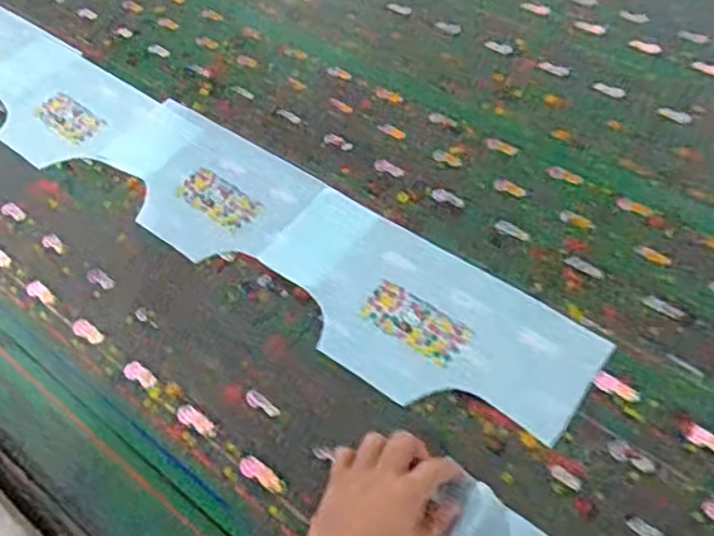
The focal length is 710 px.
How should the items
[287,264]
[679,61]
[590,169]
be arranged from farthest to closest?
1. [679,61]
2. [590,169]
3. [287,264]

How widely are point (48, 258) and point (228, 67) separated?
1.173 feet

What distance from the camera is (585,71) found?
2.985 feet

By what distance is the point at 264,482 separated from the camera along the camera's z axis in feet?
1.97

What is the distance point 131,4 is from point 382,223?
57.3 centimetres

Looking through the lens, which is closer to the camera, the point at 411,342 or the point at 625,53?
the point at 411,342

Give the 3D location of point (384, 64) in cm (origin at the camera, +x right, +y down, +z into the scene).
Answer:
(3.1, -26.3, 91.6)

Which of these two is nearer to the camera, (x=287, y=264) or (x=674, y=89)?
(x=287, y=264)

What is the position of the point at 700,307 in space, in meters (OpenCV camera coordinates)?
(0.314, 0.036, 0.703)

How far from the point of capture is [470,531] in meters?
0.57

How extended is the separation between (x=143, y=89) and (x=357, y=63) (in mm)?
280

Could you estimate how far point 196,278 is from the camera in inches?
28.05

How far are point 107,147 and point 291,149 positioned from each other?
222 millimetres

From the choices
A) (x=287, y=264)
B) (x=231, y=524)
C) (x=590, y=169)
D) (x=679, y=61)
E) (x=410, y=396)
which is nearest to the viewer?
(x=231, y=524)

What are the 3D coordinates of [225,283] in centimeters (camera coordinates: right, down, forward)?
(-13.7, 1.5, 71.2)

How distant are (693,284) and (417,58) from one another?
0.43m

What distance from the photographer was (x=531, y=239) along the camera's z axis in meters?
0.75

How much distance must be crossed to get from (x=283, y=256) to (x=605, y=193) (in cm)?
34.9

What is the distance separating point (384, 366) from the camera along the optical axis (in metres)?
0.66

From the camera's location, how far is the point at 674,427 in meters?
0.63

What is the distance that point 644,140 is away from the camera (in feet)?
2.73

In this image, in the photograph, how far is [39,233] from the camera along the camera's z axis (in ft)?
2.45

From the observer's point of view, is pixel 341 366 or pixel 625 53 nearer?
pixel 341 366
